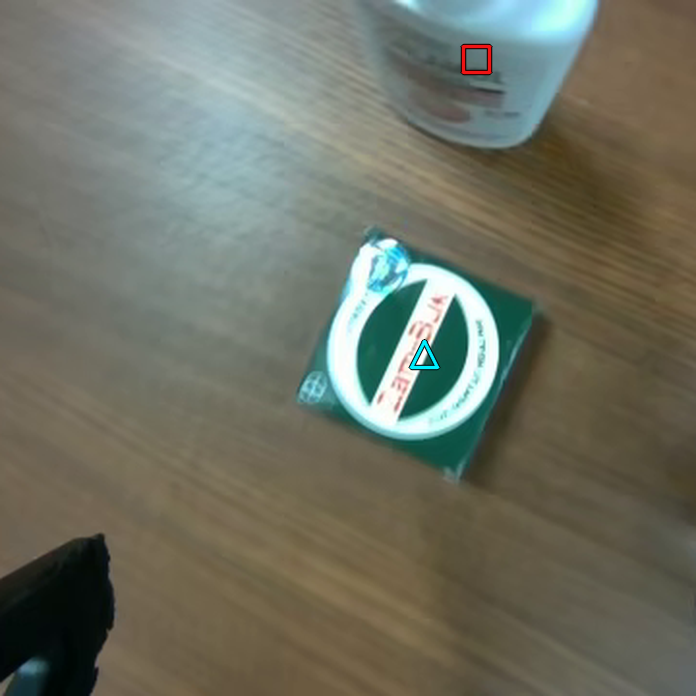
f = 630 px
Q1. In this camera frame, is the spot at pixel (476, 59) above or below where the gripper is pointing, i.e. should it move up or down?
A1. up

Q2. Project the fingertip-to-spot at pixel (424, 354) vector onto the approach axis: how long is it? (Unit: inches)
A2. approximately 4.5 in

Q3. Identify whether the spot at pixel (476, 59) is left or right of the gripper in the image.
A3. right

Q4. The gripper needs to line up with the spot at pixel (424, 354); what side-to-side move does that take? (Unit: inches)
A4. right: 0.2 in

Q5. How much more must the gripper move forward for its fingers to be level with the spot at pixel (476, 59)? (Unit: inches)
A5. approximately 3.6 in

